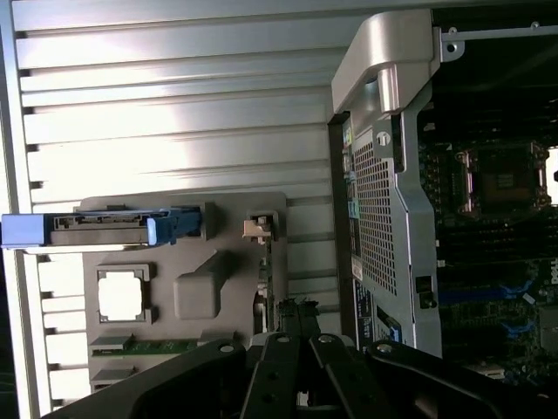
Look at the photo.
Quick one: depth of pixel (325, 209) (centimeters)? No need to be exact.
It's 37 centimeters away.
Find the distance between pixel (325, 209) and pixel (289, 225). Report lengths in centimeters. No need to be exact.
Just about 4 centimeters.
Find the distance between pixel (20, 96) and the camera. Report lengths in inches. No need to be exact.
That's 14 inches.
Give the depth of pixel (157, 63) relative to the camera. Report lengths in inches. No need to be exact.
Roughly 14 inches from the viewpoint.
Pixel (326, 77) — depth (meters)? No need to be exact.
0.37 meters from the camera.
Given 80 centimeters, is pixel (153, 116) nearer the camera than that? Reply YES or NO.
YES.
